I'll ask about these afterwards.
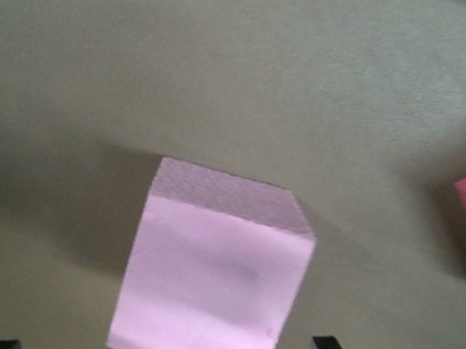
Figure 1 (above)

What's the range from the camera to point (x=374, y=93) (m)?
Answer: 0.215 m.
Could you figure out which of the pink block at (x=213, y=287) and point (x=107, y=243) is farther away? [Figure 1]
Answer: Point (x=107, y=243).
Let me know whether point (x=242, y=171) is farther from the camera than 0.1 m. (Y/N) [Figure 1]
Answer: Y.
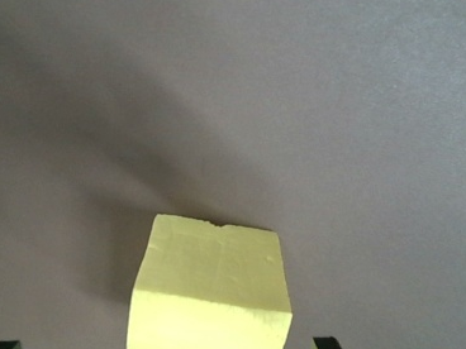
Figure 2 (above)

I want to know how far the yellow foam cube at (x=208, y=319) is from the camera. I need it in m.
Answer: 0.184 m.
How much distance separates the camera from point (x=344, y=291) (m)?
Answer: 0.247 m.
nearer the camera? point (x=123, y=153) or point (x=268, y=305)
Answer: Point (x=268, y=305).
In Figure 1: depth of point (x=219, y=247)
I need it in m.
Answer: 0.167 m.
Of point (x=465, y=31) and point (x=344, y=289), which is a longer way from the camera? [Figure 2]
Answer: Point (x=344, y=289).
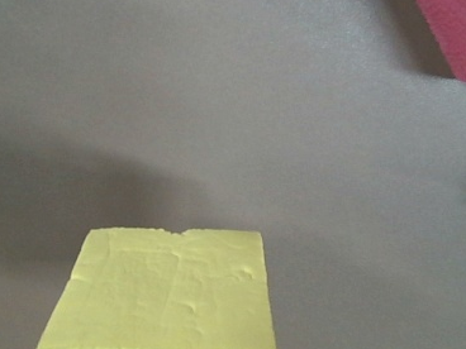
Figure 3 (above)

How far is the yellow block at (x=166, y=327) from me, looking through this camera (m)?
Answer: 0.117 m.
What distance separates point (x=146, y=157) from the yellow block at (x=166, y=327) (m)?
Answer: 0.127 m.
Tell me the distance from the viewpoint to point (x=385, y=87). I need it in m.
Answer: 0.231 m.
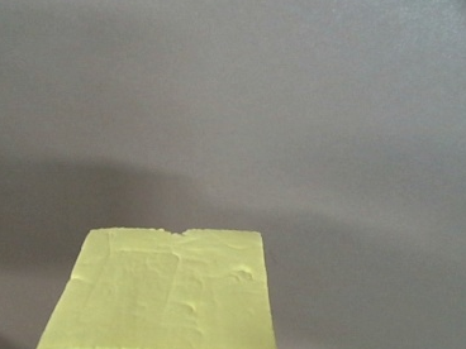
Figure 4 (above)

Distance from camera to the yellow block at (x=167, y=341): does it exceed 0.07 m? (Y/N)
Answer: Y.
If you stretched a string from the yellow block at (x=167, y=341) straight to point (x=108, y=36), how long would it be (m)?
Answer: 0.162 m.
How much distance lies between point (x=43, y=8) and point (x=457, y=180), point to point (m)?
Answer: 0.224 m.
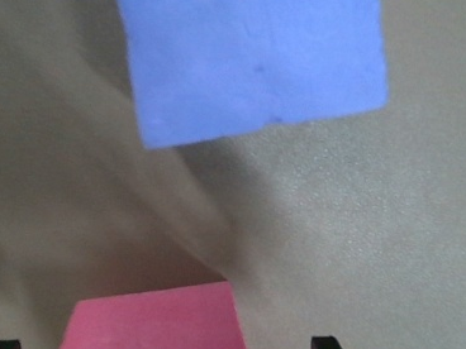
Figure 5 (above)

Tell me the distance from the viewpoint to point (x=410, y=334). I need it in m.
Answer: 0.204 m.
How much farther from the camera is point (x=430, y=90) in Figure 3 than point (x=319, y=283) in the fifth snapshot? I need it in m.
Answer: 0.039 m.
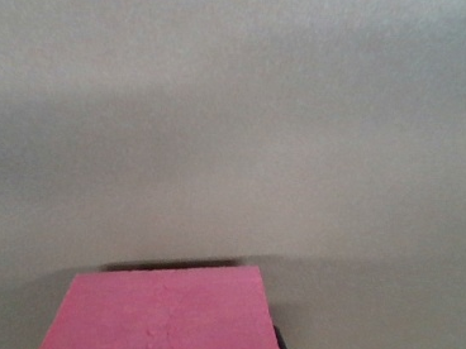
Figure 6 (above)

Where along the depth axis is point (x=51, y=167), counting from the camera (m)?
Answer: 0.158 m.
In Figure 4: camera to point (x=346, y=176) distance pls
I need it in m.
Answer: 0.259 m.
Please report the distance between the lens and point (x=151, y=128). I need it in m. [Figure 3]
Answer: 0.229 m.
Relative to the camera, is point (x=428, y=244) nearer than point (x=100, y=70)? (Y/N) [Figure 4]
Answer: N.
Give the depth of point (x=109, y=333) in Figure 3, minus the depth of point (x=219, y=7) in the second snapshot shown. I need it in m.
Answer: -0.081 m.
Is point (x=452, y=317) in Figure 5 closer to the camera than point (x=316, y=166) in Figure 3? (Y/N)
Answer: Y.
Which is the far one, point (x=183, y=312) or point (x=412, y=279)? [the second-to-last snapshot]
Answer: Point (x=412, y=279).
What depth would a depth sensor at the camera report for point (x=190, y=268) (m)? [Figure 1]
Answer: 0.168 m.
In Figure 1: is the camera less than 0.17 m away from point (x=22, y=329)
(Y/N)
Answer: N.
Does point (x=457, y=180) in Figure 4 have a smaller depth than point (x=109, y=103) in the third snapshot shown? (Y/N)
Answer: N.
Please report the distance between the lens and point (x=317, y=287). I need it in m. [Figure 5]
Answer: 0.194 m.
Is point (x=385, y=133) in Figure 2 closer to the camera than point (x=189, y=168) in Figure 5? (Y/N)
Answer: N.
